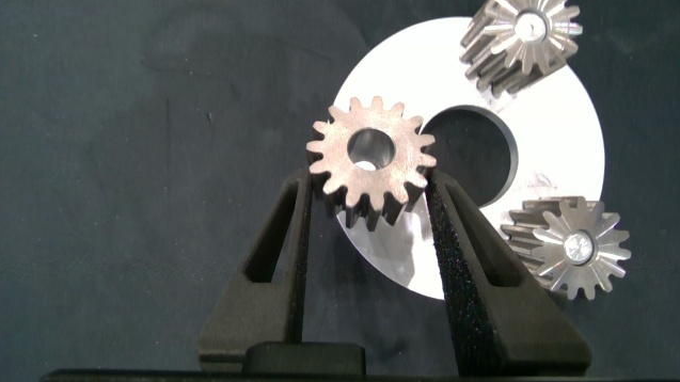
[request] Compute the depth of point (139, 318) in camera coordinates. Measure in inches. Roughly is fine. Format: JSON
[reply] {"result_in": 6}
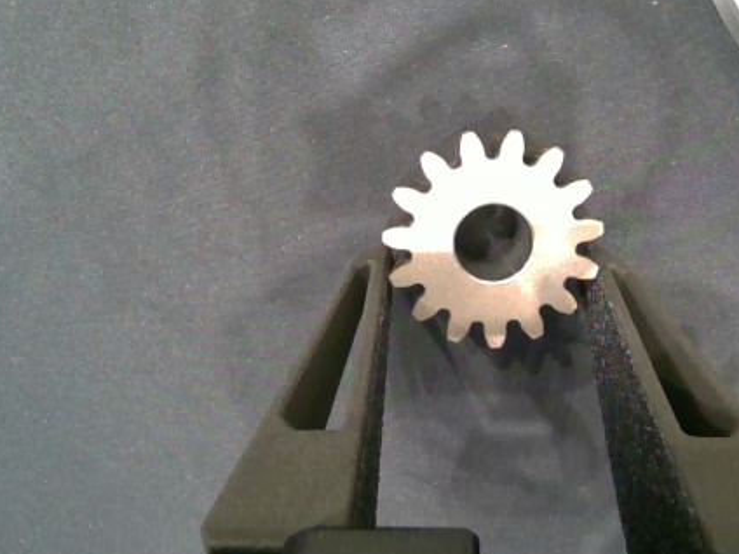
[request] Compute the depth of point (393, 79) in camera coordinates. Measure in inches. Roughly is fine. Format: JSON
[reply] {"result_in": 5}
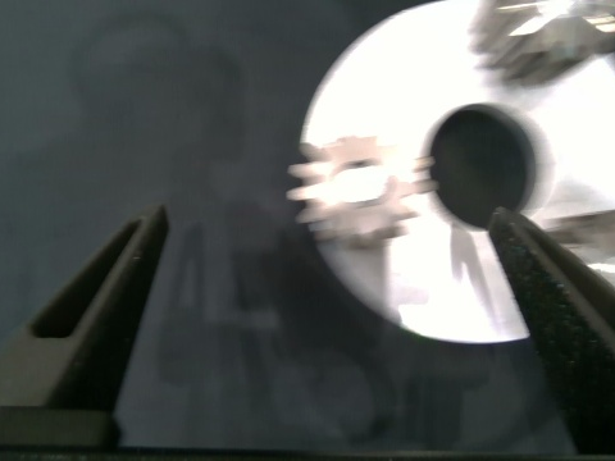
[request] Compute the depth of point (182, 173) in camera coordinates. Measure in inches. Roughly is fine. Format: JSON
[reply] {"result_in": 7}
